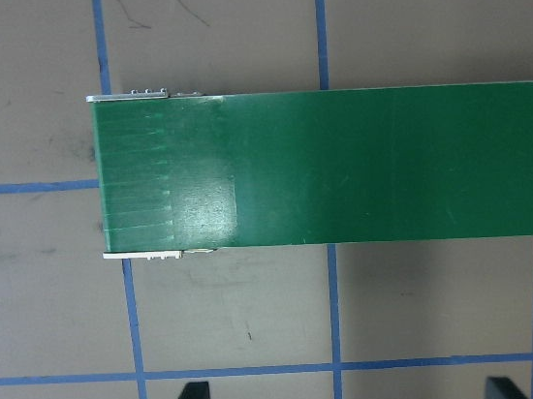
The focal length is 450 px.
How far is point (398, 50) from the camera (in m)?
0.487
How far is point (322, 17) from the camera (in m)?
0.483
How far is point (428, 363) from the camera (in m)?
0.540
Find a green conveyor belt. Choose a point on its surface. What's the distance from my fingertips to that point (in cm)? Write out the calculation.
Where the fingertips would meet: pixel (343, 390), depth ≈ 16.0 cm
Green conveyor belt: pixel (507, 159), depth ≈ 43.6 cm
Forward = object depth - fingertip depth = 43.6 - 16.0 = 27.6 cm
Right of the fingertips ≈ 18.0 cm
Down from the fingertips ≈ -12.4 cm
Straight-line distance = sqrt(forward^2 + right^2 + down^2) = sqrt(27.6^2 + 18.0^2 + (-12.4)^2) = 35.2 cm
